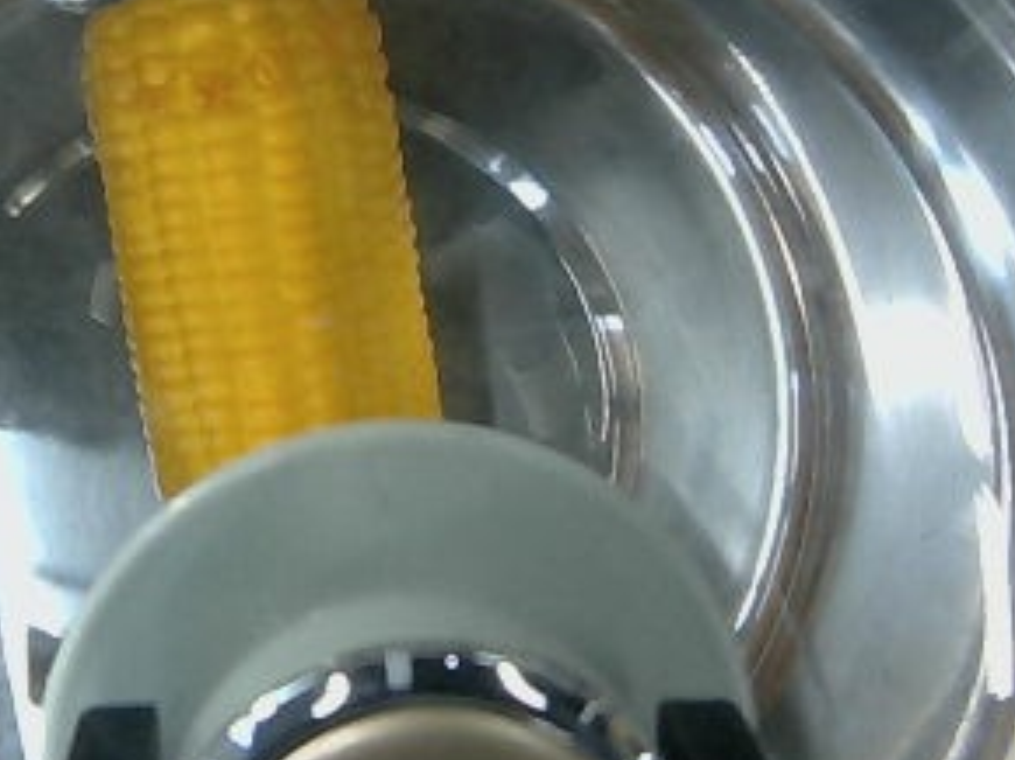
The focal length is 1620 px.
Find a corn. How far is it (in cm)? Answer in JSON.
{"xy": [232, 78], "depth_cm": 23.5}
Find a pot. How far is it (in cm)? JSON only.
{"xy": [862, 208], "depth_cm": 24.4}
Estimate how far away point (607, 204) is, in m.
0.278
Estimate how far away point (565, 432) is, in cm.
29.1
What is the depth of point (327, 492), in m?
0.156
